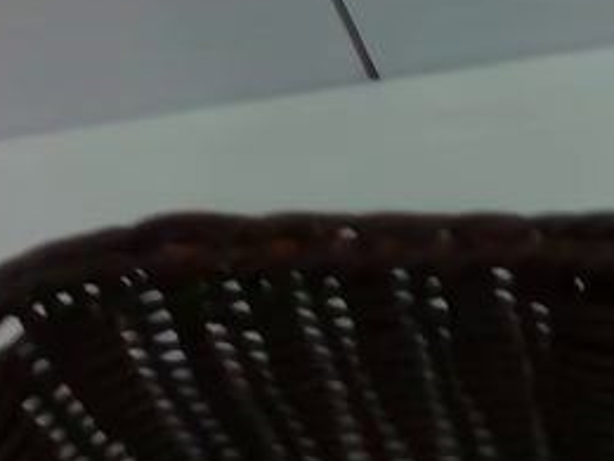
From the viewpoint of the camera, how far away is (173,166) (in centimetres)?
55.2

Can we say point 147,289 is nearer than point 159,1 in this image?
Yes

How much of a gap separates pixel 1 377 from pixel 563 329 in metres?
0.14

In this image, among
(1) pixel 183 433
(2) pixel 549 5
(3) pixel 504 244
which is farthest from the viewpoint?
(2) pixel 549 5

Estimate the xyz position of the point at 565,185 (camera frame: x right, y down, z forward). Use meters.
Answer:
(0.085, -0.015, 0.469)

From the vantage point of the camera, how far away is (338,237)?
0.34 m

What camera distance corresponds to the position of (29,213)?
565mm

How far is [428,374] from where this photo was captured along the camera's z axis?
0.36 metres

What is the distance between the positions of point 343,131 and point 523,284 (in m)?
0.22

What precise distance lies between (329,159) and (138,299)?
173 millimetres

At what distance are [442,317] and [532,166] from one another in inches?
6.05

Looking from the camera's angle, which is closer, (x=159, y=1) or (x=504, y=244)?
(x=504, y=244)

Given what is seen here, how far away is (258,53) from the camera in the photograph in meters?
0.54

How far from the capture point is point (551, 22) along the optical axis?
1.638ft

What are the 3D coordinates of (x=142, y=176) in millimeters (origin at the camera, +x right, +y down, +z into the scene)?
(-63, -21, 555)

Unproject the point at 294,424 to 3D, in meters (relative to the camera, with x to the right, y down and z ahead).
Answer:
(-0.003, 0.051, 0.385)

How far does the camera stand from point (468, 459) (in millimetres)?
379

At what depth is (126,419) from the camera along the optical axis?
0.39 metres

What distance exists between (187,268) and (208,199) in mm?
181

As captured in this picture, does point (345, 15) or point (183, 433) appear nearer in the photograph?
point (183, 433)

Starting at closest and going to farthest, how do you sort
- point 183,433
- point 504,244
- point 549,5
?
point 504,244, point 183,433, point 549,5

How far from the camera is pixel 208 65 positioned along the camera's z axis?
0.55m

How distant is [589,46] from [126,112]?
19.0 centimetres
